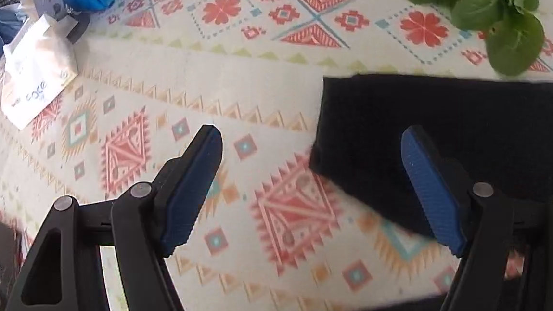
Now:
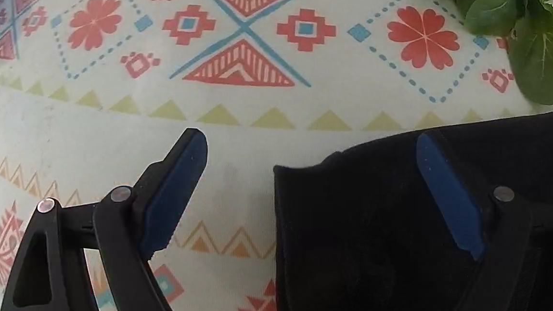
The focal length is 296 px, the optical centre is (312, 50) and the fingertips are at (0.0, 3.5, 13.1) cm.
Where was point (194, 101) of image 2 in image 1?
[284, 52]
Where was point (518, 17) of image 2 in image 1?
[497, 19]
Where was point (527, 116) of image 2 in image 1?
[492, 81]
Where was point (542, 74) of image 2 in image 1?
[510, 57]
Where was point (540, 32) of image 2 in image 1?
[516, 30]
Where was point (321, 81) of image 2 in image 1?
[356, 46]
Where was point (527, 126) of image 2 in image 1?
[490, 88]
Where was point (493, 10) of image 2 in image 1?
[472, 13]
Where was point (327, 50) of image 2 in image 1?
[362, 31]
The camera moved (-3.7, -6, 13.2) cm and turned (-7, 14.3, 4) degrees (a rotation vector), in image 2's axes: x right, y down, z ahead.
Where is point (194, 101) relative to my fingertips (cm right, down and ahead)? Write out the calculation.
Same point in image 1: (284, 52)
Lens distortion: small
With the camera's turn undone = (284, 52) rotated by (7, -14.3, -4) degrees = (204, 19)
Parallax in y = 19 - 101 = -82 px
Pixels from centre = 19 - 50 = -31 px
Depth = (focal length * move down - pixels from centre * move ahead) / parallax = (296 * (-6) - (-31) * 13.2) / (-82) = (-1776 - (-409.2)) / (-82) = -1366.8 / (-82) = 16.7 cm
Right of the camera ~ -7.1 cm
Down from the camera ~ 3.1 cm
From the fingertips = (right, down, depth) - fingertips = (-7.1, 3.1, 16.7) - (0.0, 3.5, 13.1) = (-7.1, -0.4, 3.6) cm
Between the fingers? no
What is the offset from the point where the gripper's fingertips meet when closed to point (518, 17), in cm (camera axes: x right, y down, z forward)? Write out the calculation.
Same point in image 1: (497, 19)
Lens distortion: significant, but it mostly cancels in the depth
With the camera's turn undone = (497, 19) rotated by (7, -14.3, -4) degrees = (406, -22)
Parallax in x = 406 - 518 = -112 px
Pixels from centre = 406 - 312 = 94 px
Depth = (focal length * move right - pixels from centre * move ahead) / parallax = (296 * (-3.7) - 94 * 13.2) / (-112) = (-1095.2 - 1240.8) / (-112) = -2336 / (-112) = 20.9 cm
Right of the camera ~ 17.7 cm
Down from the camera ~ -2.8 cm
From the fingertips = (right, down, depth) - fingertips = (17.7, -2.8, 20.9) - (0.0, 3.5, 13.1) = (17.7, -6.3, 7.8) cm
Between the fingers? no
